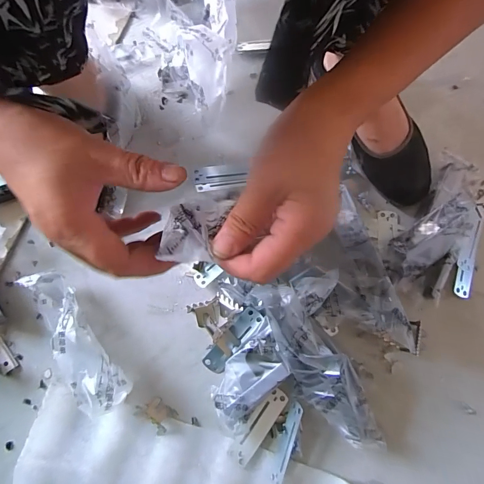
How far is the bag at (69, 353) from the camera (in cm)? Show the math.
Edge pixels: (29, 275), (112, 407)
True size ≈ 18.6 cm
Apparent size = √((112 - 29)² + (407 - 275)²) = 156 px
Focal length ≈ 340 px
Depth = focal length × true size / apparent size = 340 × 18.6 / 156 = 40.5 cm
